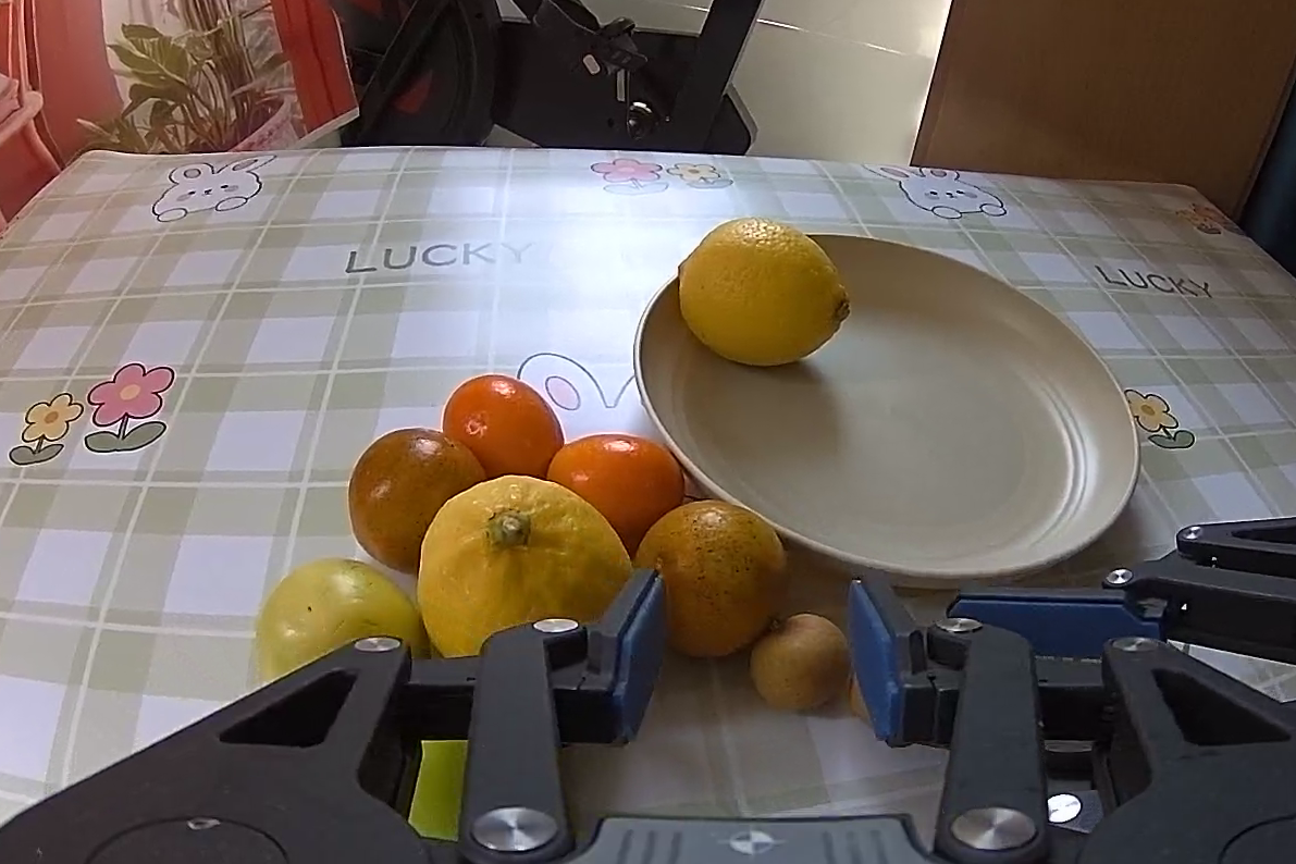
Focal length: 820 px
If someone accidentally deleted half the image and the part of the cream plate at column 953, row 441 survived, which half went, left or right? Return JSON.
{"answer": "left"}
A list sorted from nearest to farthest from the camera puts the green fruit at column 331, row 603 before the yellow-green fruit at column 760, row 294. Is that order wrong or correct? Return JSON.
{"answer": "correct"}
If x increases rightward in the image, is the image x of the yellow-green fruit at column 760, row 294 minus the image x of the green fruit at column 331, row 603 negative or positive? Return JSON.
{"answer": "positive"}
Someone says the yellow-green fruit at column 760, row 294 is nearer to the camera than the green fruit at column 331, row 603. Are they right? Return JSON.
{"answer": "no"}
Which side should I shove the green fruit at column 331, row 603 from, left or right, so it slides out of the frame across the closer side edge? Return JSON.
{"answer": "right"}
